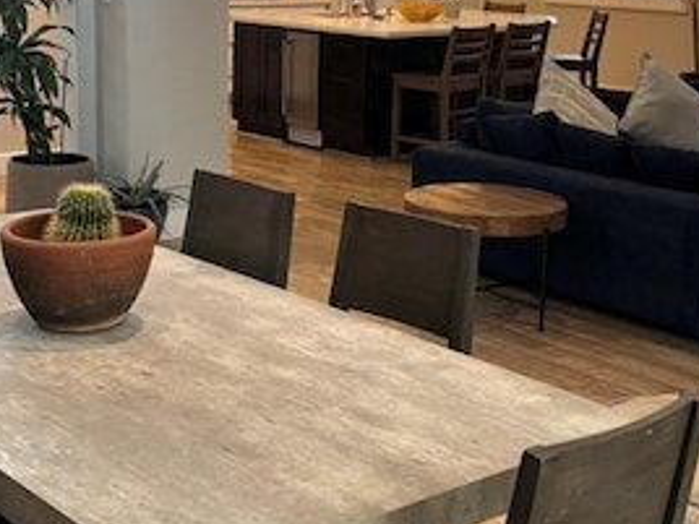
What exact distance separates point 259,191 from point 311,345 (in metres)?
0.72

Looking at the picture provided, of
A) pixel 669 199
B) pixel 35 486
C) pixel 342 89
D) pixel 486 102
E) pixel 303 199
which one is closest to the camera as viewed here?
pixel 35 486

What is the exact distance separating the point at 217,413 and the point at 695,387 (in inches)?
110

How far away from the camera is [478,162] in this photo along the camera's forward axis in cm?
549

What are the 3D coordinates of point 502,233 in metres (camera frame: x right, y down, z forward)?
(0.56, -0.11, 4.74)

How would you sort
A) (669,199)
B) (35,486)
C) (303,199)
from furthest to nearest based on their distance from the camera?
(303,199) > (669,199) > (35,486)

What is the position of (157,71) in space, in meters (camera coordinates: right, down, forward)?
(-0.91, -0.90, 5.92)

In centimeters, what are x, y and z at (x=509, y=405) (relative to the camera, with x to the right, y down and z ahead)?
(26, 23, 211)

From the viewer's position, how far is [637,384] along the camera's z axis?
14.5 feet

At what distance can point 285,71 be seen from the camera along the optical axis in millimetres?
9008

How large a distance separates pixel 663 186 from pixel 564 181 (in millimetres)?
406

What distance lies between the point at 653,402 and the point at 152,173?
284cm

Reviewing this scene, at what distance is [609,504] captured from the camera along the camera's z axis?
5.36ft

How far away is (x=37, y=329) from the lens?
7.78ft

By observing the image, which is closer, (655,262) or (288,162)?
(655,262)

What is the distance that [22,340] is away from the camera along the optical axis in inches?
91.2

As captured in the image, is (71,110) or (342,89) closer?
(71,110)

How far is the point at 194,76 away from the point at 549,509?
15.7 ft

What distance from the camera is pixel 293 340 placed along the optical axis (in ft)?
7.81

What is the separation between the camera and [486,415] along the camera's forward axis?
2.06 meters

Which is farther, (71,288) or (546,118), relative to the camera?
(546,118)

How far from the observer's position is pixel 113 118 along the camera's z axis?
6.00 metres

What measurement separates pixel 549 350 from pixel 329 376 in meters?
2.67
